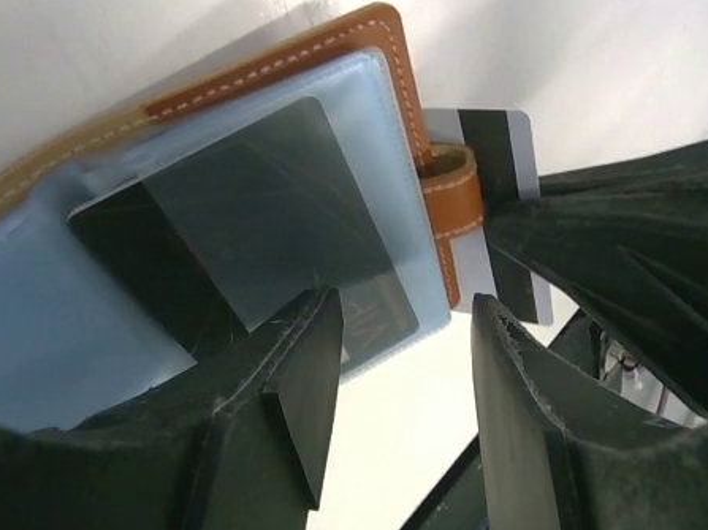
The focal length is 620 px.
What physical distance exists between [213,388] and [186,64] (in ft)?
0.247

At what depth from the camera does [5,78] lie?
0.366 ft

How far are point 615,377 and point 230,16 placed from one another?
398 mm

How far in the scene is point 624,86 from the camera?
28.9cm

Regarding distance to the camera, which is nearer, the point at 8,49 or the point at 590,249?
the point at 8,49

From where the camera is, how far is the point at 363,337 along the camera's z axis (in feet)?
0.578

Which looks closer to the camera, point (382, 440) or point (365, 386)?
point (365, 386)

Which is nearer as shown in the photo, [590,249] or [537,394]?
[537,394]

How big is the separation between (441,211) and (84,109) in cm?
8.6

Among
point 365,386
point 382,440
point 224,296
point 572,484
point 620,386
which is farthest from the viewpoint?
point 620,386

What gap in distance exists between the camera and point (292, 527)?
0.109 metres

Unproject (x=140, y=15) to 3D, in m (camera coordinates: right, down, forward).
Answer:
(-0.041, -0.049, 0.122)

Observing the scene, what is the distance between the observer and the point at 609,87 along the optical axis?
278 millimetres

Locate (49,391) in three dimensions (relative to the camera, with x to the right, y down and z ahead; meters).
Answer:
(-0.061, 0.025, 0.133)

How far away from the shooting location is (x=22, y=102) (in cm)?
11.5

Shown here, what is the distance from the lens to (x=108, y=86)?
124 mm

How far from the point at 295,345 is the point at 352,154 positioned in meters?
0.050

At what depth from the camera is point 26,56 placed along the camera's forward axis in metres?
0.113

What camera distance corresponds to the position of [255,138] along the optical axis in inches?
5.02

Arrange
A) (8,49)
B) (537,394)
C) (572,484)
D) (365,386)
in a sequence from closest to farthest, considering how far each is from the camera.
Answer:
(572,484), (537,394), (8,49), (365,386)

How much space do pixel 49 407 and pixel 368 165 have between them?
0.083m

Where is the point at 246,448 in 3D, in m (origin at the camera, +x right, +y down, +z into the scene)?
(-0.013, 0.023, 0.080)

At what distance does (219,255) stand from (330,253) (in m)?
0.027
